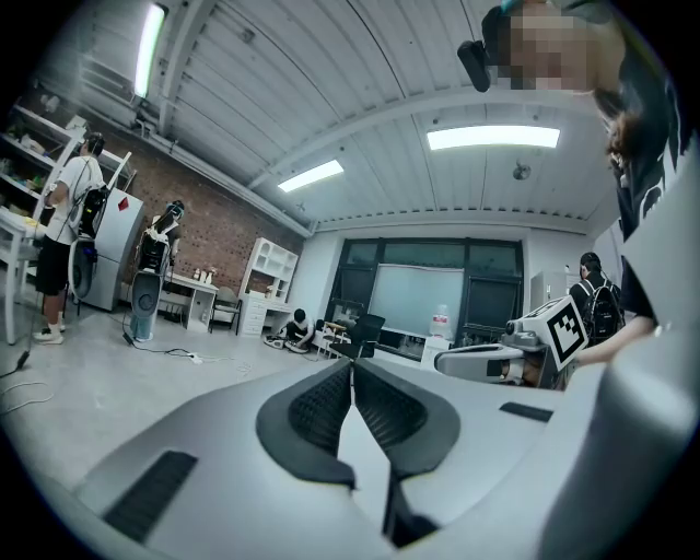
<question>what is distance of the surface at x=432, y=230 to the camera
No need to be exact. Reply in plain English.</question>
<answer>9 ft or so.</answer>
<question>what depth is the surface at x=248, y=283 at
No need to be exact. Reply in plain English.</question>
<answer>That's 10 ft.</answer>
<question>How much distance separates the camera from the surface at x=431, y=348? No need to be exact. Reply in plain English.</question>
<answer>Close to 6 ft.</answer>
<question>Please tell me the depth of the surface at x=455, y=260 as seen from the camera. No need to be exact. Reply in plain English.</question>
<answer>Around 9 ft.</answer>
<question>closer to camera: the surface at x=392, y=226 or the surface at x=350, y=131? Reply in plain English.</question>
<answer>The surface at x=350, y=131.</answer>
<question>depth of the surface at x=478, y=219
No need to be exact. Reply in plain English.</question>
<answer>Approximately 7 ft.</answer>
